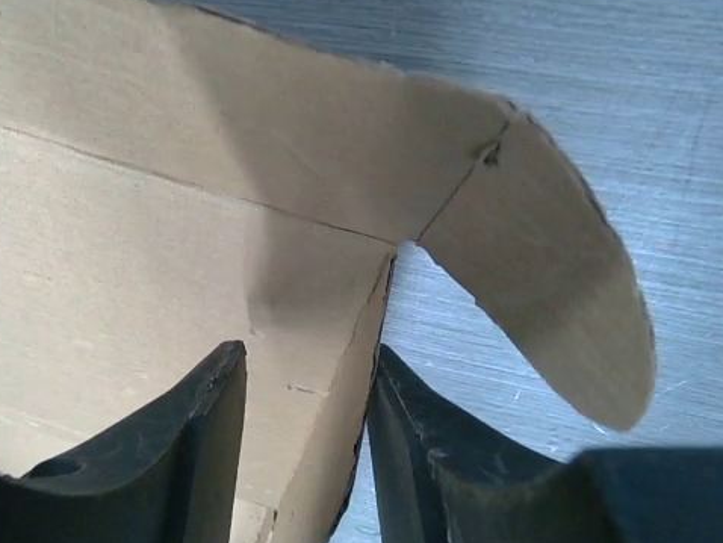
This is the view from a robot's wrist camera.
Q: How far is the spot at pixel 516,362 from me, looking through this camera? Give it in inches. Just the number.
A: 11.1
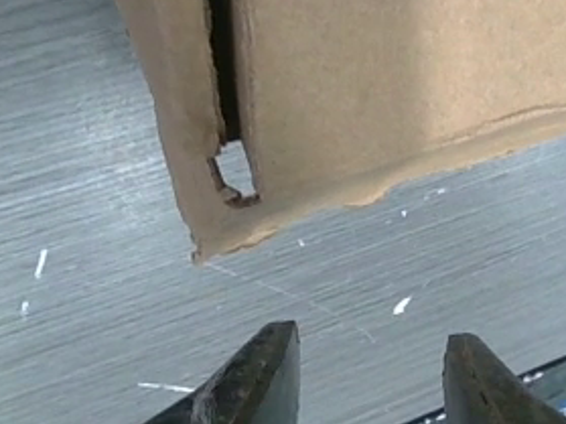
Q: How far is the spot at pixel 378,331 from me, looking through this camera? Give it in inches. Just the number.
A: 11.9
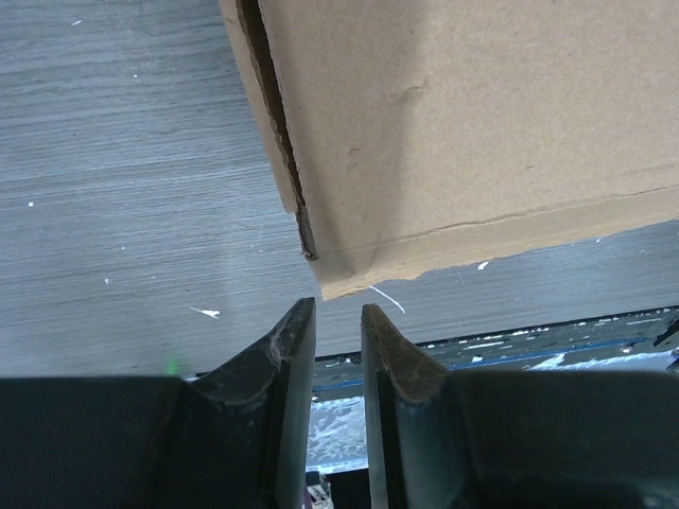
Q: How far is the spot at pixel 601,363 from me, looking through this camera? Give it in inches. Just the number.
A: 19.3
